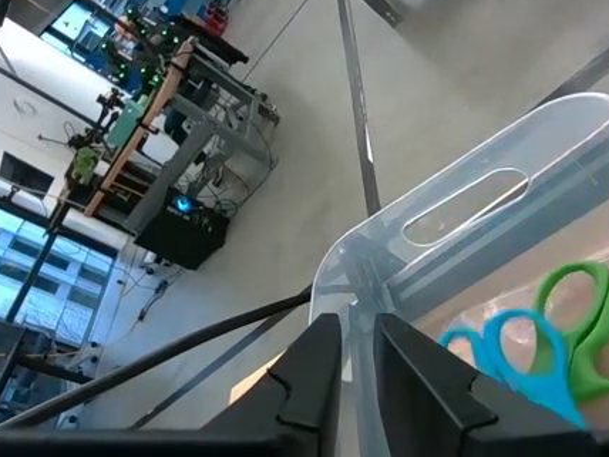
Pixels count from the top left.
**Question:** what's the side-to-side gap from the fingers to the blue scissors seen at [544, 387]
(in inches) A rough figure will do. Answer in JSON. Positive means right.
**Answer:** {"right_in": 3}

**Question:** How far to go forward till I'm level with the blue scissors seen at [544, 387]? (in inches) A rough figure will do. Answer in JSON.
**Answer:** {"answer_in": 2}

**Question:** Tell me the along-axis distance from the gripper's tips to the green scissors seen at [588, 338]. (in inches) A rough figure will do. Answer in JSON.
**Answer:** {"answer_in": 3}

**Question:** To grab the green scissors seen at [588, 338], do I steer left or right? Answer in JSON.
**Answer:** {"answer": "right"}

